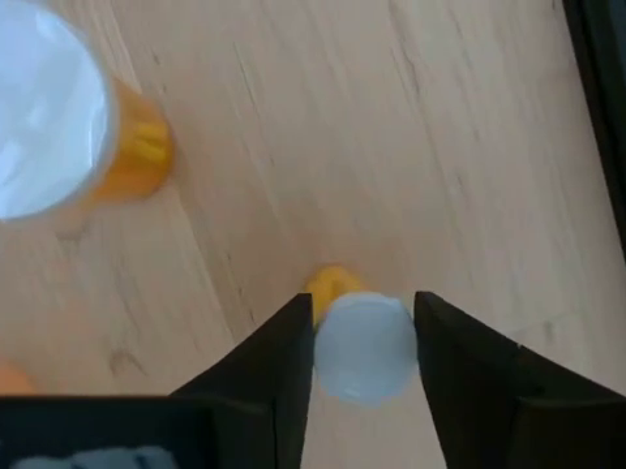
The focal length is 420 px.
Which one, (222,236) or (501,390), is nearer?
(501,390)

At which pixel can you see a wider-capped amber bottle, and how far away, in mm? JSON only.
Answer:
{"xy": [13, 111], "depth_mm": 87}

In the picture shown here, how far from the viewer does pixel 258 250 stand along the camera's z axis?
6.21 inches

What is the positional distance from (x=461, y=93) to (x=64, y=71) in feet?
0.424

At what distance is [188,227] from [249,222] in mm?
22

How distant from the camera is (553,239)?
164 mm

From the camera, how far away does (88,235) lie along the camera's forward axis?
15.4cm

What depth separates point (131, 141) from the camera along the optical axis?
108 millimetres

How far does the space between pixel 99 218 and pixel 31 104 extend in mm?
73

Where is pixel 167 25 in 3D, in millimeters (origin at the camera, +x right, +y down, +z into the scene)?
(-51, -74, 149)

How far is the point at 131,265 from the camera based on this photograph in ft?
0.510

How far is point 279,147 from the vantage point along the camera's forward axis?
155 millimetres

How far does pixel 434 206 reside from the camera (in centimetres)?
16.0

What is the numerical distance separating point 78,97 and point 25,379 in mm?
120

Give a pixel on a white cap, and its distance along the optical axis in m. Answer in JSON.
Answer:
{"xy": [356, 344], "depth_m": 0.098}

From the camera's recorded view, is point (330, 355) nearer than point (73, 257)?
Yes

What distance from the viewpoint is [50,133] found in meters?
0.087

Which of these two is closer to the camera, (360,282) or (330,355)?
(330,355)

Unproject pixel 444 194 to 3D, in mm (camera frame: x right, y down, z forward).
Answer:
(50, -15, 160)
